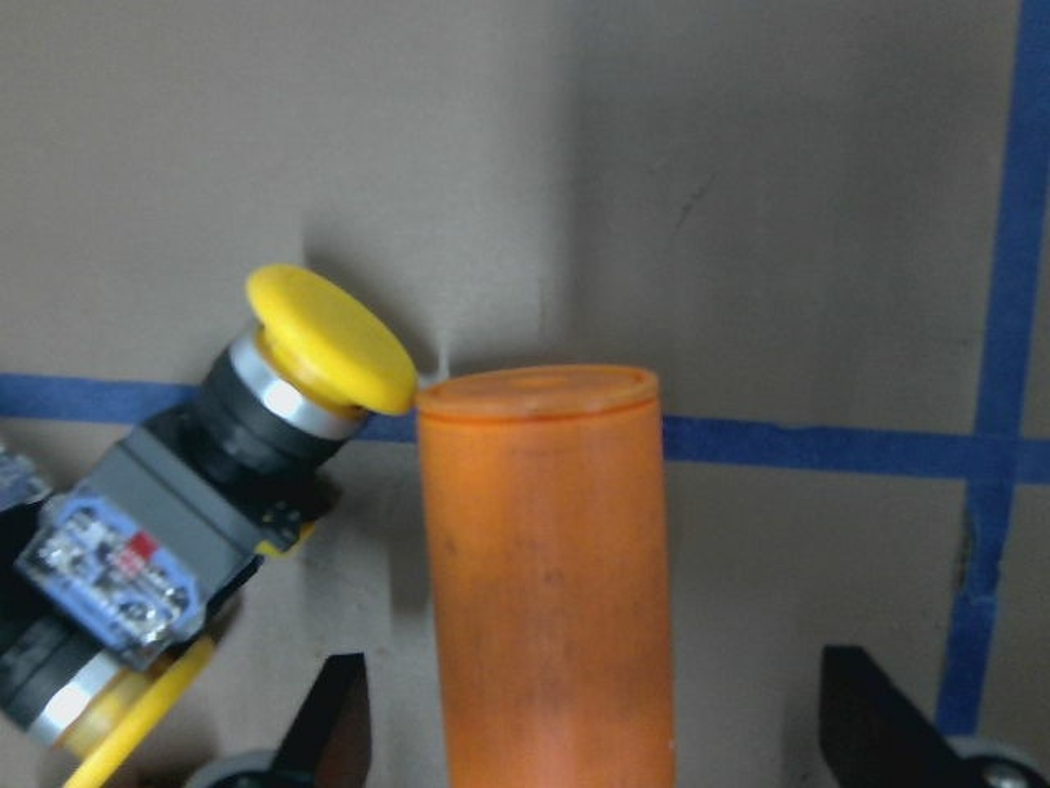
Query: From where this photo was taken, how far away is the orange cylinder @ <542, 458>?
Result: around 5.0 inches
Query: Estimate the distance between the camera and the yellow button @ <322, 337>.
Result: around 5.4 inches
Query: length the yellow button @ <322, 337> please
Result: around 1.5 inches
